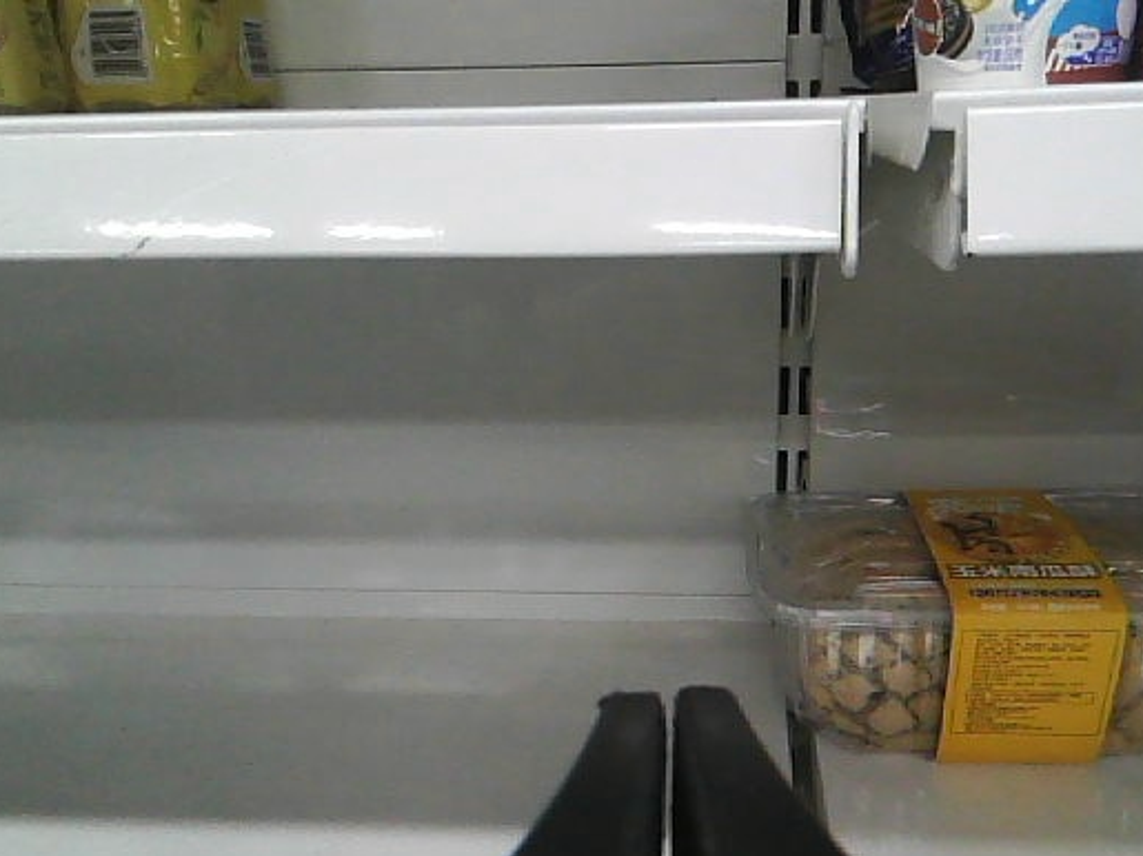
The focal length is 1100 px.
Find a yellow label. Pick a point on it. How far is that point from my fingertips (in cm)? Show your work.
Where the fingertips would meet: at (662, 768), depth ≈ 12.0 cm
Yellow label: at (995, 624), depth ≈ 47.1 cm
Ahead = object depth - fingertip depth = 47.1 - 12.0 = 35.1 cm
Right of the fingertips ≈ 14.3 cm
Down from the fingertips ≈ 2.6 cm
Straight-line distance = √(ahead² + right² + down²) = √(35.1² + 14.3² + 2.6²) = 38.0 cm
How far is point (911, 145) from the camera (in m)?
0.236
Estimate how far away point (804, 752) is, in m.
0.539
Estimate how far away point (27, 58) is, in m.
0.425
